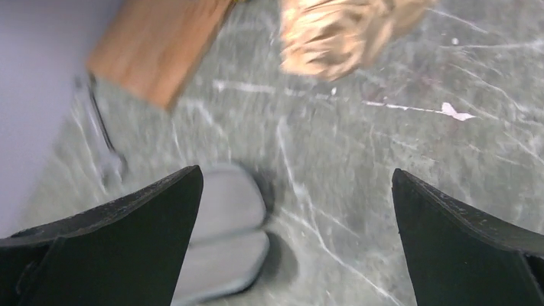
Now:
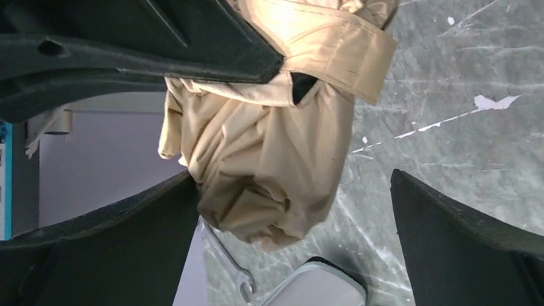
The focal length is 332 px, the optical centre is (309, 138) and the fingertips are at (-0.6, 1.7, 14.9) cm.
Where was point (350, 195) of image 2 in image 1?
[292, 129]
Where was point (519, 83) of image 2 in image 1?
[479, 108]
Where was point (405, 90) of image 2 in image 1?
[392, 71]
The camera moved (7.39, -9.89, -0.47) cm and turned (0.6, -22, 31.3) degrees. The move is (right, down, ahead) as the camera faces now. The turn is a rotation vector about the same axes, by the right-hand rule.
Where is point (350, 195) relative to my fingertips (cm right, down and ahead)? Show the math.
In image 1: (292, 129)
Lens distortion: small
With the camera's turn undone = (292, 129) rotated by (-0.6, 22, -31.3) degrees = (416, 107)
Parallax in y = 107 - 195 = -88 px
Pixels from centre = 107 - 138 = -31 px
Depth = (focal length * move down - pixels from centre * move ahead) / parallax = (332 * (-9.89) - (-31) * (-0.47)) / (-88) = (-3283.48 - 14.57) / (-88) = -3298.05 / (-88) = 37.5 cm
Right of the camera = (x - centre x) * depth / focal length = (350 - 309) * 37.5 / 332 = 4.6 cm
Down from the camera = (y - centre y) * depth / focal length = (195 - 138) * 37.5 / 332 = 6.4 cm
Offset = (right, down, depth) - fingertips = (4.6, 6.4, 37.5) - (-0.6, 1.7, 14.9) = (5.2, 4.7, 22.6) cm
Is that point where the fingertips would close? no
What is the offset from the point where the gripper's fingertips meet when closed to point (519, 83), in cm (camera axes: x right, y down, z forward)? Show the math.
In image 1: (479, 108)
Lens distortion: small
With the camera's turn undone = (479, 108) rotated by (-0.6, 22, -31.3) degrees = (622, -50)
Parallax in y = -50 - 83 = -133 px
Pixels from centre = -50 - 138 = -188 px
Depth = (focal length * move down - pixels from centre * move ahead) / parallax = (332 * (-9.89) - (-188) * (-0.47)) / (-133) = (-3283.48 - 88.36) / (-133) = -3371.84 / (-133) = 25.4 cm
Right of the camera ~ 16.3 cm
Down from the camera ~ -4.2 cm
Offset = (right, down, depth) - fingertips = (16.3, -4.2, 25.4) - (-0.6, 1.7, 14.9) = (16.9, -5.9, 10.5) cm
Is that point where the fingertips would close? no
